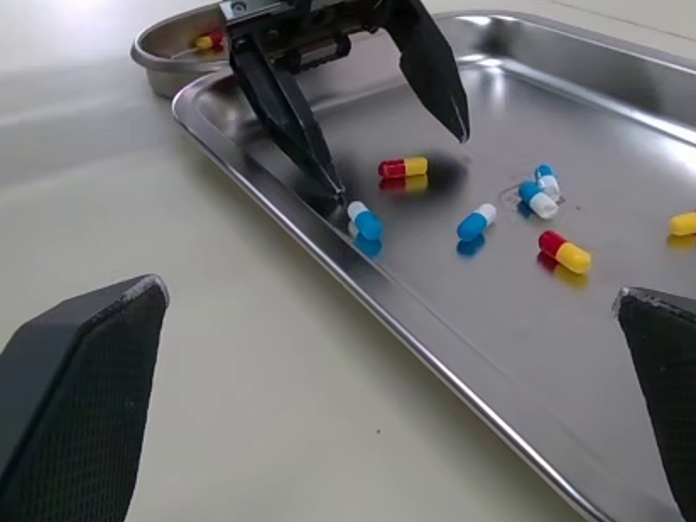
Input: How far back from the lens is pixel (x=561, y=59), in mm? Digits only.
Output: 335
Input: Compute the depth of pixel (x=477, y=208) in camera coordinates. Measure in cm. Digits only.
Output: 23.7
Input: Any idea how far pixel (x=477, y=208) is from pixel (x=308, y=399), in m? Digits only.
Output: 0.100
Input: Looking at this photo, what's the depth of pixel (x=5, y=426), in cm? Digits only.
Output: 6.0
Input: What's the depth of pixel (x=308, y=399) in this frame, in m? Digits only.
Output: 0.177
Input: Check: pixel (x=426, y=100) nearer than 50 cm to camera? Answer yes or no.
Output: yes
